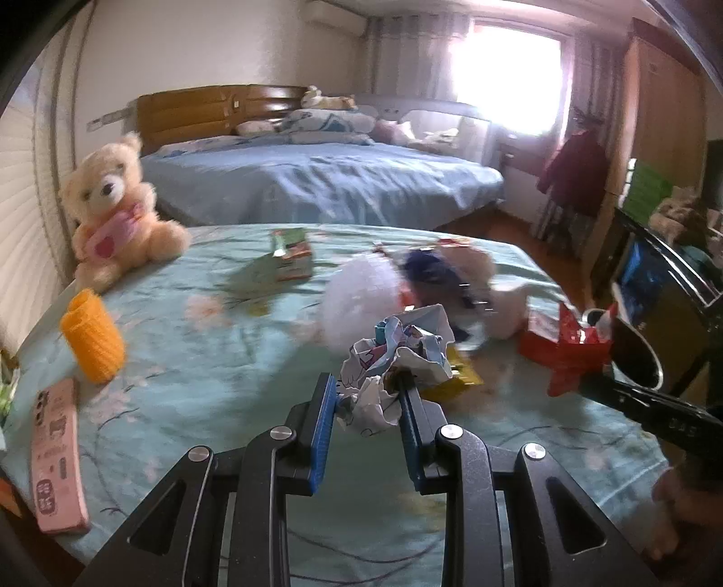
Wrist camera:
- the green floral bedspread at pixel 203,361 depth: 19.2 cm
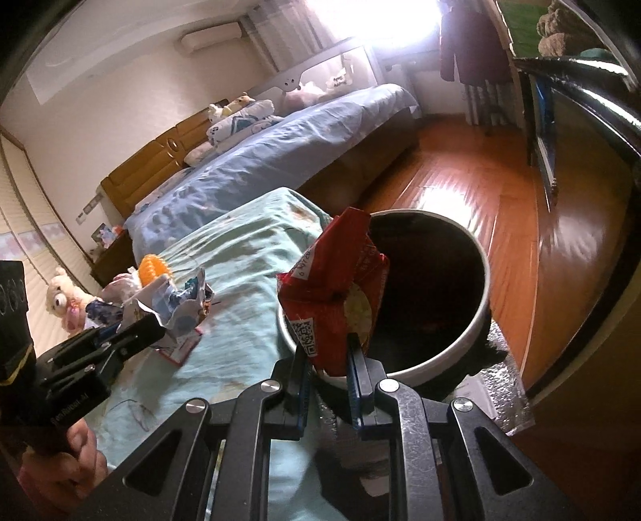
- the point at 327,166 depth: 95.2 cm
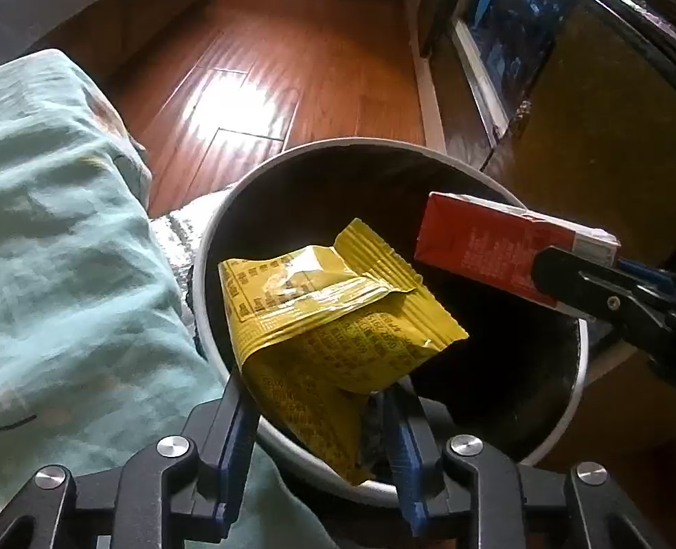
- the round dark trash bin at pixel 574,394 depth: 17.3 cm
